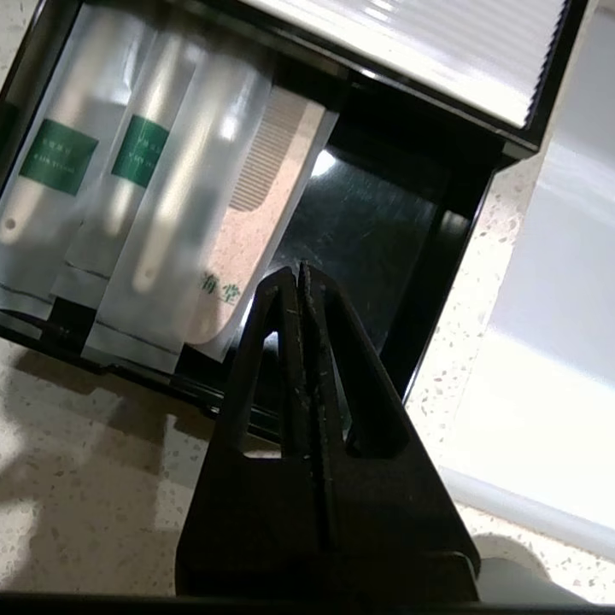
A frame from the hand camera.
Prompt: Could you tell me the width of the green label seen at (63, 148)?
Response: 2.5 centimeters.

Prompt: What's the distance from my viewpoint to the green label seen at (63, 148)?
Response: 24.9 centimeters.

